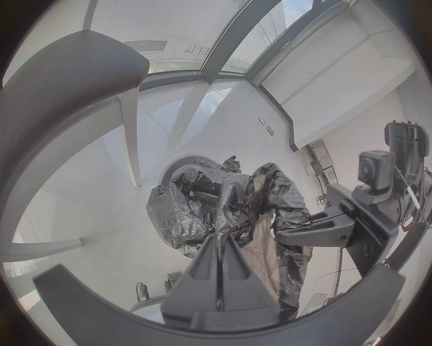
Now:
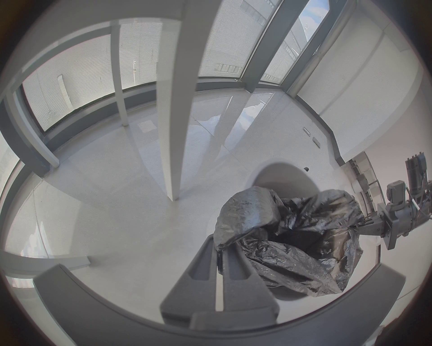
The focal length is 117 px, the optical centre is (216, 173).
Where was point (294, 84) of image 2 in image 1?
[258, 75]
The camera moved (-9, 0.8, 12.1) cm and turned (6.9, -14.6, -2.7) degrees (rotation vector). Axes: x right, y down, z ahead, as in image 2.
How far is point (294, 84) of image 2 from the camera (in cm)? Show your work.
In image 1: (258, 75)
Lens distortion: too large to triangulate
Depth by eye ~ 168.3 cm
